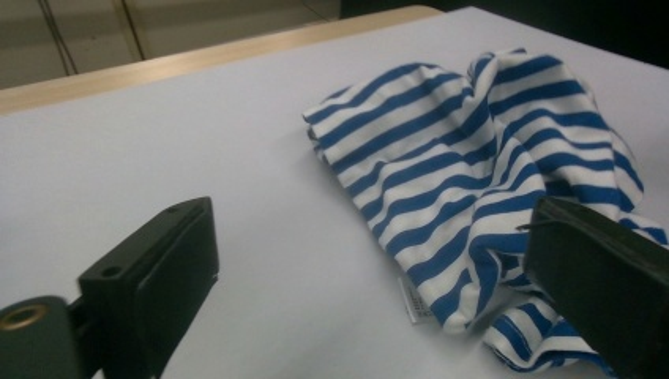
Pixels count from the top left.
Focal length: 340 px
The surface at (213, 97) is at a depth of 30.0 centimeters.
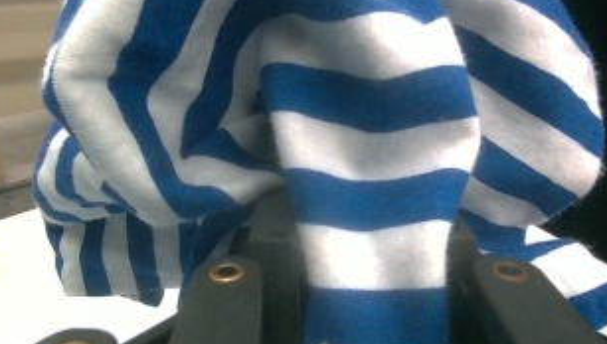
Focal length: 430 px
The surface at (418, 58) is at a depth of 7.3 centimeters.
